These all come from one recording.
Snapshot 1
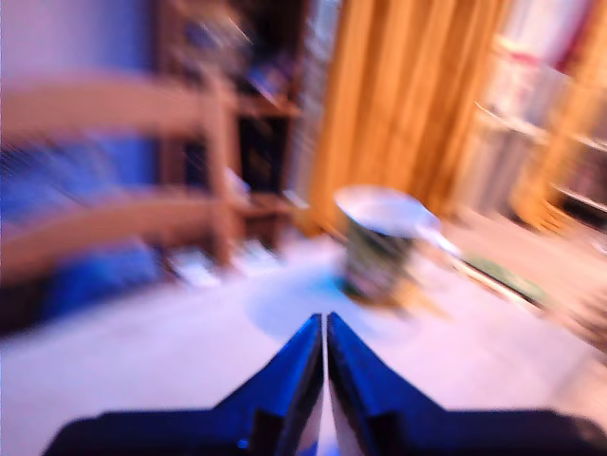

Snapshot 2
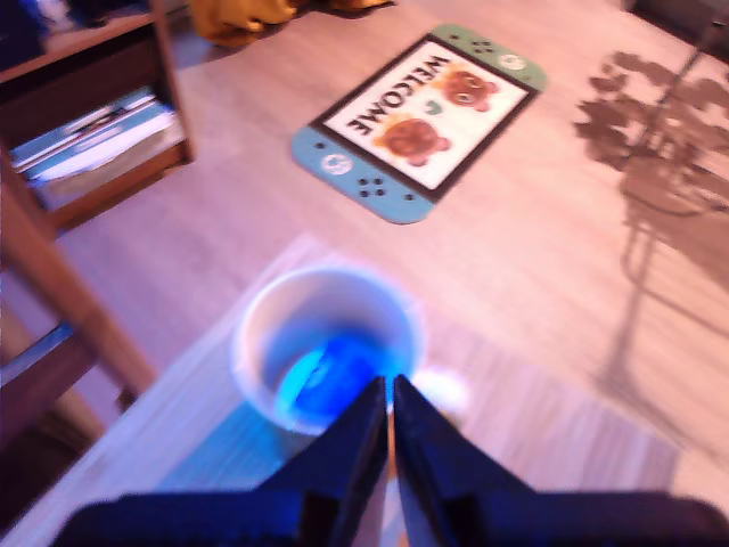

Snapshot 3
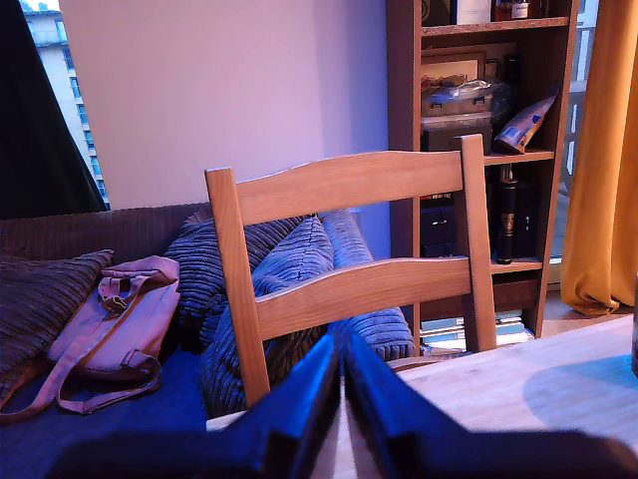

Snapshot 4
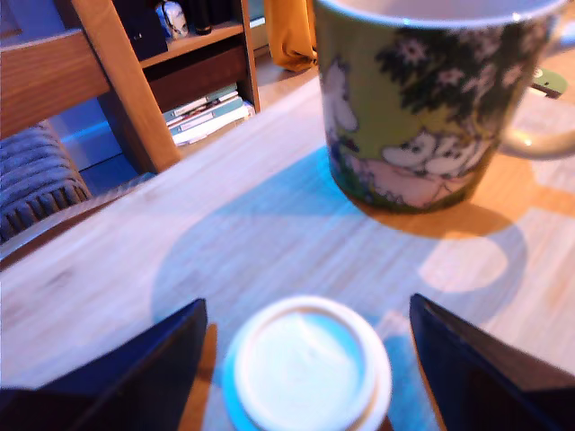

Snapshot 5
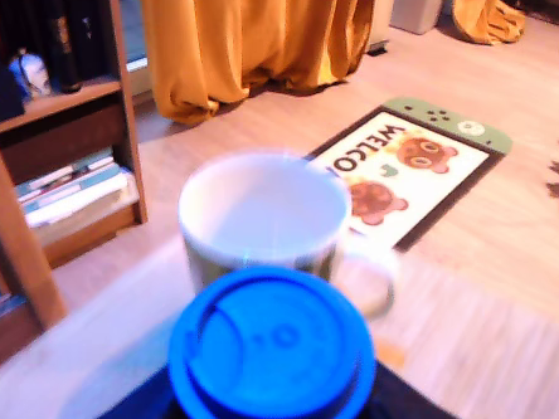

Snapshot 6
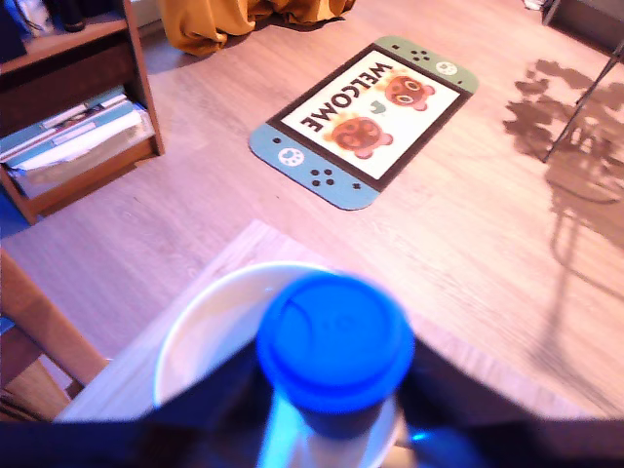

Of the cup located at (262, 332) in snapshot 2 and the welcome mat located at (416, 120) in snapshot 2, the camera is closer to the cup.
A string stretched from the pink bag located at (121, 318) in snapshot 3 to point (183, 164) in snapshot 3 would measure 64 cm.
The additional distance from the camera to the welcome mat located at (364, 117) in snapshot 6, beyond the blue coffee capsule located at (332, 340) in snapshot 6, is 139 cm.
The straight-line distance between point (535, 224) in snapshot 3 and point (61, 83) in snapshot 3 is 138 cm.
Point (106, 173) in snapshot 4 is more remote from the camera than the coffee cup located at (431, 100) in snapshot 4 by 118 cm.
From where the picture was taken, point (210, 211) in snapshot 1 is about 57 cm away.
